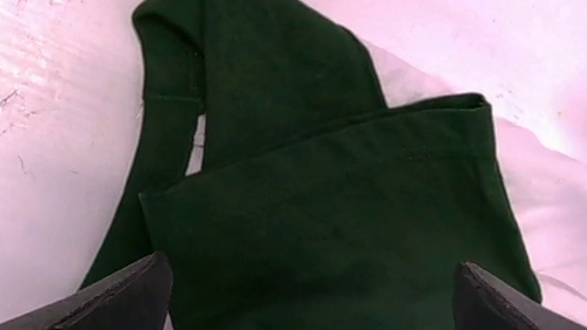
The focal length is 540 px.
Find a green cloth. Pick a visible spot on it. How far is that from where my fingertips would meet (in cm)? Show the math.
Where the fingertips would meet: pixel (310, 271), depth ≈ 14.9 cm
Green cloth: pixel (323, 228), depth ≈ 26.7 cm
Forward = object depth - fingertip depth = 26.7 - 14.9 = 11.8 cm
Right of the fingertips ≈ 0.2 cm
Down from the fingertips ≈ -0.8 cm
Straight-line distance = √(forward² + right² + down²) = √(11.8² + 0.2² + (-0.8)²) = 11.8 cm
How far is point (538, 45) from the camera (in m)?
0.35
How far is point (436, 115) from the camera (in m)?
0.27
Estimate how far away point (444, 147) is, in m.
0.28
